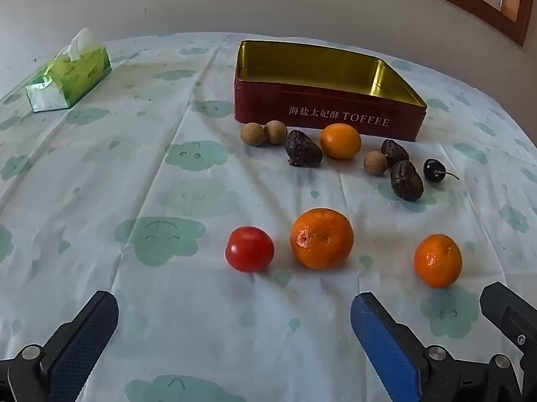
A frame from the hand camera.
If you moved each item into the custom-cut foam slot meant for the other, which would drop in easily, the green tissue box at column 64, row 80 or the smaller orange at column 437, row 256?
Answer:
The smaller orange
If the smaller orange at column 437, row 256 is pushed straight away from the big orange at column 320, row 235, which way does the smaller orange at column 437, row 256 slide in the image, right or left?
Answer:
Right
Someone mistakenly called the smaller of these two the bigger one. Which did they call bigger, the green tissue box at column 64, row 80 or the red tomato at column 251, row 248?
Answer:
The red tomato
After turning this image a quarter turn clockwise, is the smaller orange at column 437, row 256 above or below the red tomato at column 251, row 248?
Answer:
Below
If this photo were printed on thin paper, held up to a light and viewed from the back, on which side would the dark cherry at column 435, row 171 be: right or left?
Answer:
Left
Suppose someone rolled the dark cherry at column 435, row 171 directly at the big orange at column 320, row 235. Would it head toward the right or left of the photo?
Answer:
Left
